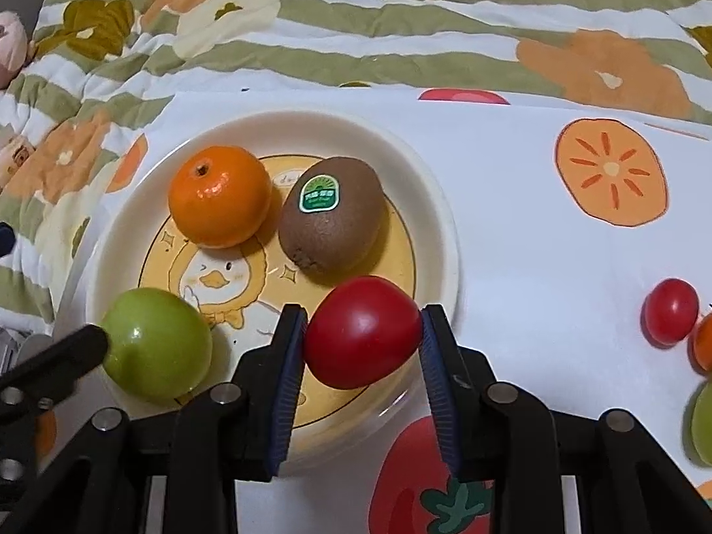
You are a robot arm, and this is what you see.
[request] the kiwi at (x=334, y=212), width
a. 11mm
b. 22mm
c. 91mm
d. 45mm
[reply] d
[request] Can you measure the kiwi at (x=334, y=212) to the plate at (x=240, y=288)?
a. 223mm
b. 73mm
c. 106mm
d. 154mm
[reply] b
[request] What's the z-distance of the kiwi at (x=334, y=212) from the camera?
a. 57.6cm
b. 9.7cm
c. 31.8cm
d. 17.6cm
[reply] d
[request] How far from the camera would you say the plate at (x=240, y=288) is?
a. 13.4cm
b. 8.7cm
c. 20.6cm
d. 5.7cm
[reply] c
